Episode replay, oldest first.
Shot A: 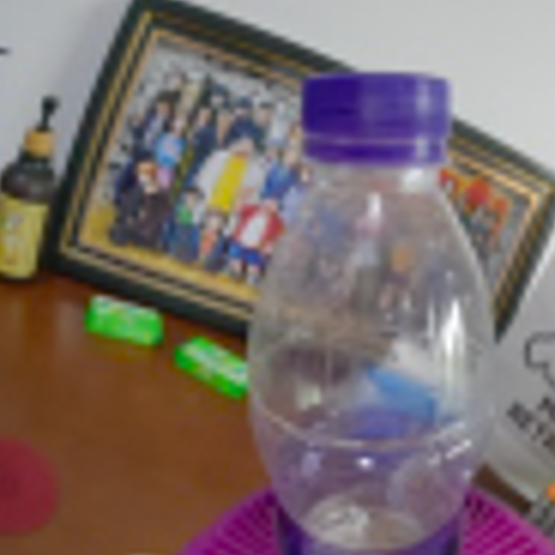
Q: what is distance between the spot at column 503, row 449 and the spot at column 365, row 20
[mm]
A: 559 millimeters
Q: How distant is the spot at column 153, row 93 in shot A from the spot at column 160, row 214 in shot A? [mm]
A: 140 millimeters
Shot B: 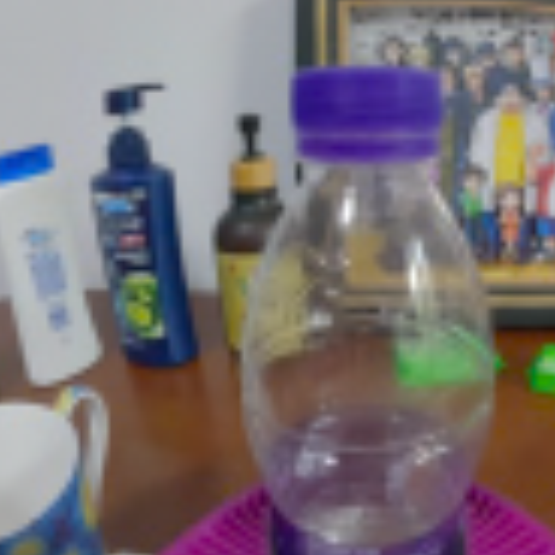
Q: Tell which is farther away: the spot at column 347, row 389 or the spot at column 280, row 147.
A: The spot at column 280, row 147
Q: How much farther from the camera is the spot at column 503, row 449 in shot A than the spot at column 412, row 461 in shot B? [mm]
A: 472 millimeters
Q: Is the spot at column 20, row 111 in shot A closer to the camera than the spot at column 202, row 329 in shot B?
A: No
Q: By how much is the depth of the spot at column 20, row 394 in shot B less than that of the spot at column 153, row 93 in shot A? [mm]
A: 149 millimeters
